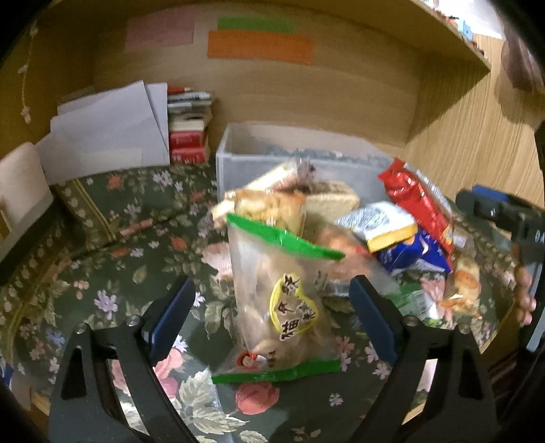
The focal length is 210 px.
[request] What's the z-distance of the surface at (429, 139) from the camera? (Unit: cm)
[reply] 38.7 centimetres
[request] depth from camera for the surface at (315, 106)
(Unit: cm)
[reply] 39.4 centimetres
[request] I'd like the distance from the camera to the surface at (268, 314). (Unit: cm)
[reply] 9.2 centimetres
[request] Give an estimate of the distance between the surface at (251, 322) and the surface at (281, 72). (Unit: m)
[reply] 0.420 metres
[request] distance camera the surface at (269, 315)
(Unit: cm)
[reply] 9.2 centimetres
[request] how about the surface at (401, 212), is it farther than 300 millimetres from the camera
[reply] Nope
